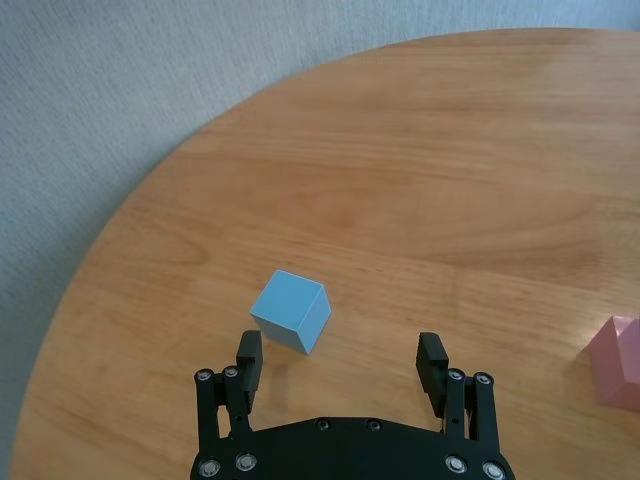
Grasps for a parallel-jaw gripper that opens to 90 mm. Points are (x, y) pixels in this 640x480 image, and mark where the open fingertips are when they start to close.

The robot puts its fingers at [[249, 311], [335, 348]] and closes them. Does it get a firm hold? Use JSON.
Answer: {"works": true}

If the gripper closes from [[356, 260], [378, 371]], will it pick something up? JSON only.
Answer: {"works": false, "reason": "misses"}

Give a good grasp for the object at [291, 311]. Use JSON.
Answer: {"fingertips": [[243, 343], [345, 290]]}

